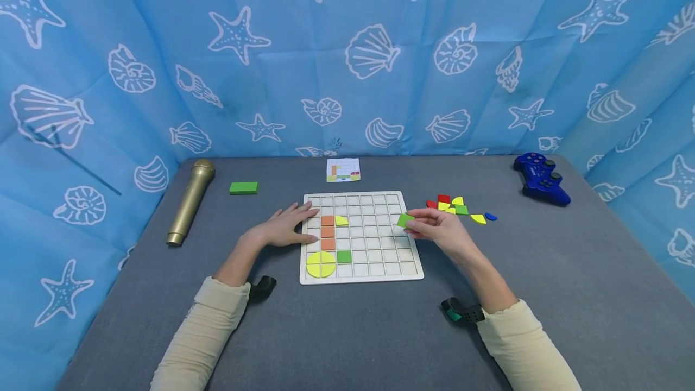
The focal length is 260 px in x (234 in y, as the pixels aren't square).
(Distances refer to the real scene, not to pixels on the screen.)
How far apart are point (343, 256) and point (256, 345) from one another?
0.21 meters

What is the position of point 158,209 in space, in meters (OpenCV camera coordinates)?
(-0.411, 0.037, 0.573)

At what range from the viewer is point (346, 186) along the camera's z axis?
61.3 cm

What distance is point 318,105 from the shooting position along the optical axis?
551 millimetres

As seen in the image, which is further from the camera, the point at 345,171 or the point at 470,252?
the point at 345,171

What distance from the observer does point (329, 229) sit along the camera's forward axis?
1.732 feet

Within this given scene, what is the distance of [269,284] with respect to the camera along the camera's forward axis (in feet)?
1.45

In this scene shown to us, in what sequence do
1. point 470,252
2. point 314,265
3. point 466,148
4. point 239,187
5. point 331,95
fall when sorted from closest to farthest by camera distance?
point 470,252 → point 314,265 → point 331,95 → point 239,187 → point 466,148

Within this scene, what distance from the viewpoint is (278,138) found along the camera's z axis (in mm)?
633

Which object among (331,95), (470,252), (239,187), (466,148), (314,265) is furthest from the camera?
(466,148)

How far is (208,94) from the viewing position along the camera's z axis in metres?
0.54

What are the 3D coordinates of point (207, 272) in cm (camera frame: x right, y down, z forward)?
(-25.2, 16.1, 47.7)

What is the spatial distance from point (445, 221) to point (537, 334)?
0.632 feet

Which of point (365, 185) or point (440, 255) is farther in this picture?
point (365, 185)

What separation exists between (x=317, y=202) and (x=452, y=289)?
32.2 cm

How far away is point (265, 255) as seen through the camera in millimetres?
493

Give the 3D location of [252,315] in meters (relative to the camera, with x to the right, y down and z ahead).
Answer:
(-0.150, 0.223, 0.428)

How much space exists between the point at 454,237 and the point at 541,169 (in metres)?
0.36

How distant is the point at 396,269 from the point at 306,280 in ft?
0.54

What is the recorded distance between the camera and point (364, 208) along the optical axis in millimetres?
564

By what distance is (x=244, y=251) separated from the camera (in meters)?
0.41

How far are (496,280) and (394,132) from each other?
400mm

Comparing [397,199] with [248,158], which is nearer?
[397,199]
